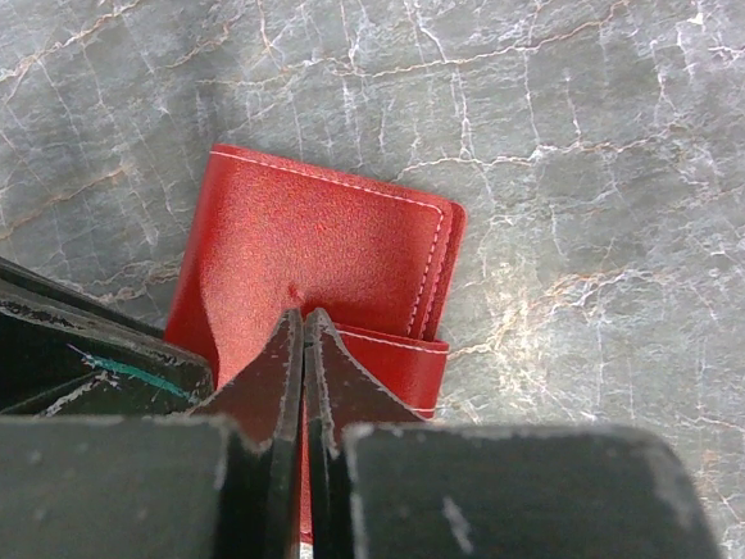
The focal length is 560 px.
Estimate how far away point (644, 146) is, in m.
0.157
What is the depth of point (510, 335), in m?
0.163
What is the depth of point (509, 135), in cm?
16.3
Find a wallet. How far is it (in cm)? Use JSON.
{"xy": [312, 236], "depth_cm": 15.7}
